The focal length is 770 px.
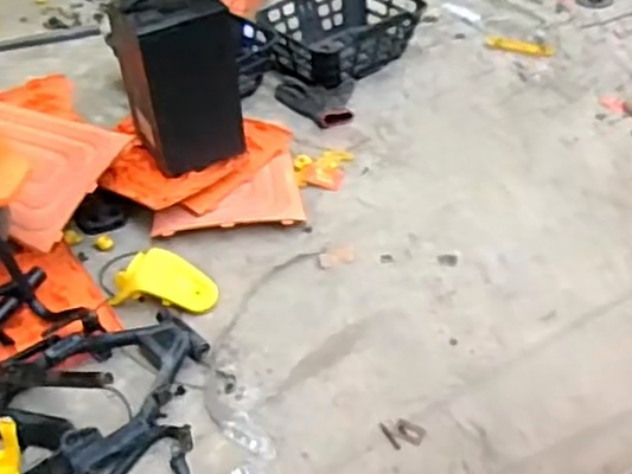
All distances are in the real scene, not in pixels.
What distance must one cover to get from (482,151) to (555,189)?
6.54 inches

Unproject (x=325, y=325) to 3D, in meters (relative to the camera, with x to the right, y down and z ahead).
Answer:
(0.014, 0.139, 1.188)

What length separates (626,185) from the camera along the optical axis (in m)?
1.419

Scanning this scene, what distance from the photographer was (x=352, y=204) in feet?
4.618

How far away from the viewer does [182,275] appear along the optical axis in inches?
48.80

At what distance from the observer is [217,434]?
1023mm

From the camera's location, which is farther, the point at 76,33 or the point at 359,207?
the point at 76,33

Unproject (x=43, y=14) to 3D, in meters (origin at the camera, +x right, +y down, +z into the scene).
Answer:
(-0.677, -0.539, 1.995)

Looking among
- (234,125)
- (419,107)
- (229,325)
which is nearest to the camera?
(229,325)

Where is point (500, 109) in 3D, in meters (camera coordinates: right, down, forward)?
(0.364, -0.243, 1.599)

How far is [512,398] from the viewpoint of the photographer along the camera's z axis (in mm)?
1072

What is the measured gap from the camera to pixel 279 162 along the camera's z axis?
1460 millimetres

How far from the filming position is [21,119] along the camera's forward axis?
1.380 m

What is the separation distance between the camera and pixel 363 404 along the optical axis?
3.487ft

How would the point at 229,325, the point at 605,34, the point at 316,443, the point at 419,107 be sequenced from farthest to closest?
the point at 605,34
the point at 419,107
the point at 229,325
the point at 316,443

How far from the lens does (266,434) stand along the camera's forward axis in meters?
1.026

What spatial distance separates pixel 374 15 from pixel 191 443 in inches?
46.26

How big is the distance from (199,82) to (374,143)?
0.402 meters

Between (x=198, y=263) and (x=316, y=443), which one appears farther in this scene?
(x=198, y=263)

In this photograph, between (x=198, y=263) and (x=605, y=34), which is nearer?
(x=198, y=263)

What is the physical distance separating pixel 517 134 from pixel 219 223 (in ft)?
2.003

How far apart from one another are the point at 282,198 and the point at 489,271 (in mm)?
379

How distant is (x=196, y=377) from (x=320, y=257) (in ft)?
1.020
